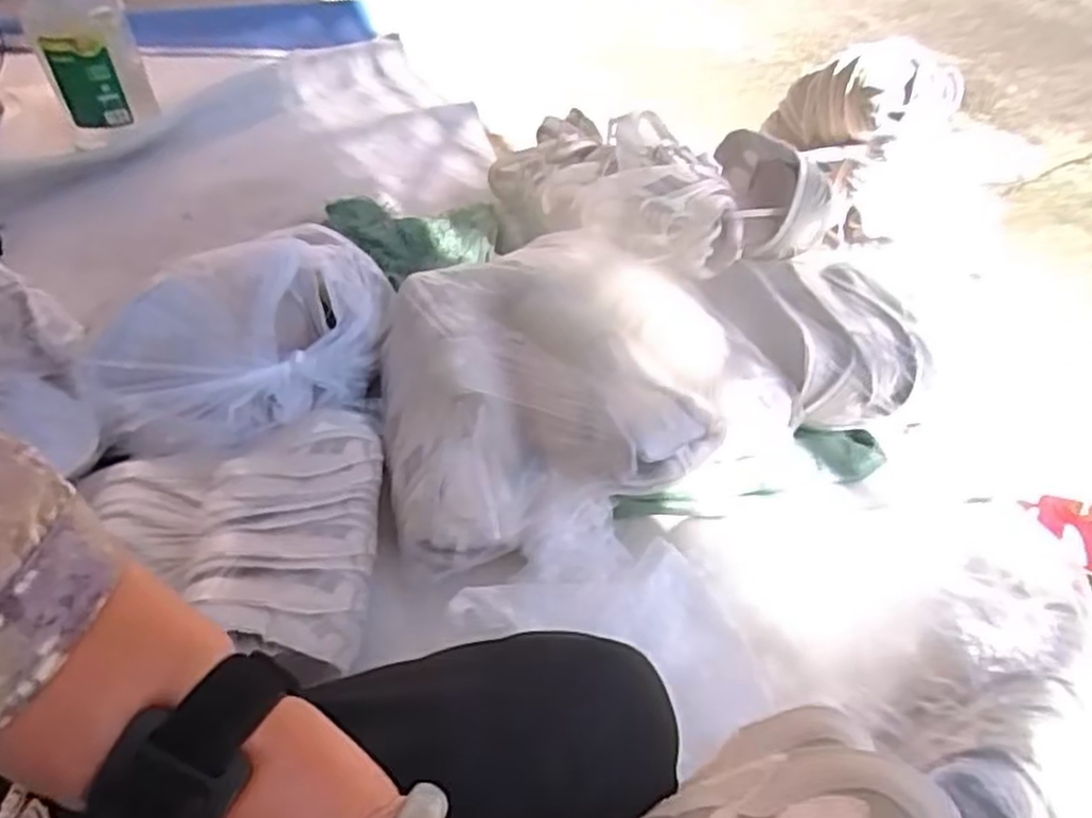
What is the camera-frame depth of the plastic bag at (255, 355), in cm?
89.0
